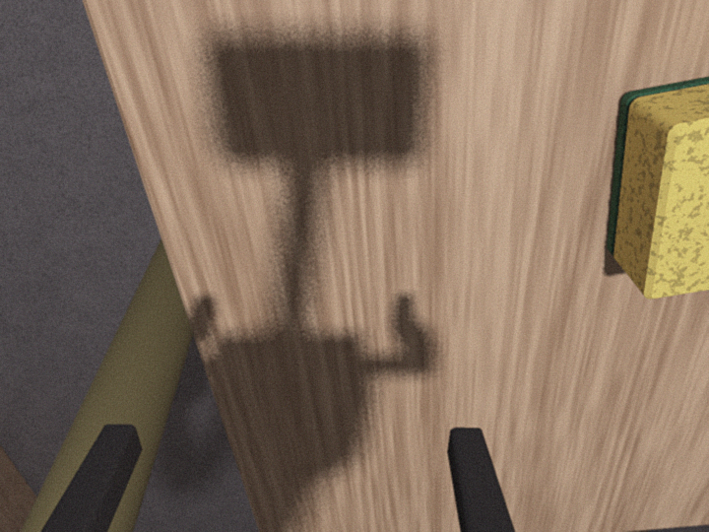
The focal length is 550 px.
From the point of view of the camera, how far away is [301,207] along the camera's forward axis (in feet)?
0.719

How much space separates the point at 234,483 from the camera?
1620 millimetres

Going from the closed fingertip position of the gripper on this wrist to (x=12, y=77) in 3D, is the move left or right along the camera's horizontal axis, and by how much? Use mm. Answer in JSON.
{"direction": "left", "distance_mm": 577}

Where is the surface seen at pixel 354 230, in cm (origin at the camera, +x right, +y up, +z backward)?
(0.0, 1.5, -22.6)

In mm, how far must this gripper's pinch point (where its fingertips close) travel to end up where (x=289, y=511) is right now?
236

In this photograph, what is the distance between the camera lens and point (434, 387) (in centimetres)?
28.1

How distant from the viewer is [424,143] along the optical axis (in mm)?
206

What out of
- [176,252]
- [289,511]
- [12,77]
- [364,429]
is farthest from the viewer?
[12,77]

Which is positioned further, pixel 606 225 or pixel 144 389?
pixel 144 389

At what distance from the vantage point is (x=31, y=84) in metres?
0.955

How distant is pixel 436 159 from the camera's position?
0.688ft

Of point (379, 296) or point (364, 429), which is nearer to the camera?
point (379, 296)

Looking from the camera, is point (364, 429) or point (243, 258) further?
point (364, 429)

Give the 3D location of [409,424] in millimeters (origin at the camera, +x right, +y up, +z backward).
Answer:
(30, -85, -296)

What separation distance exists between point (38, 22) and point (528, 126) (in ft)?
3.192

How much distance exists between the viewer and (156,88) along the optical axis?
0.191 m

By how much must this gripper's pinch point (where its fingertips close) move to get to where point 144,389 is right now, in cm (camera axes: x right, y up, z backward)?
(-20.9, -9.0, -45.1)

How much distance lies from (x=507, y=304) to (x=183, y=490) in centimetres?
162.8

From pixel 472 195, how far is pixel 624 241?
2.44 inches

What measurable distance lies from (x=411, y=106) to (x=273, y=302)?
0.344 feet

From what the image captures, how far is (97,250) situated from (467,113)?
1.114m

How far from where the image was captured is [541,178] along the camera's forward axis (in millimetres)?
216

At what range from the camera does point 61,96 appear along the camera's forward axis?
0.969m

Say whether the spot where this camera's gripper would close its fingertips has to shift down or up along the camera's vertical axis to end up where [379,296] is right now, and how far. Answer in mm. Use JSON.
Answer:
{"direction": "up", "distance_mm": 28}

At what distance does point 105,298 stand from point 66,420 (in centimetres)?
44.6

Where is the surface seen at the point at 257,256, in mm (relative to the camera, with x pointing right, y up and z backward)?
(-41, 4, -231)

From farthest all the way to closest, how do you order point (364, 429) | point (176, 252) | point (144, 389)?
point (144, 389), point (364, 429), point (176, 252)
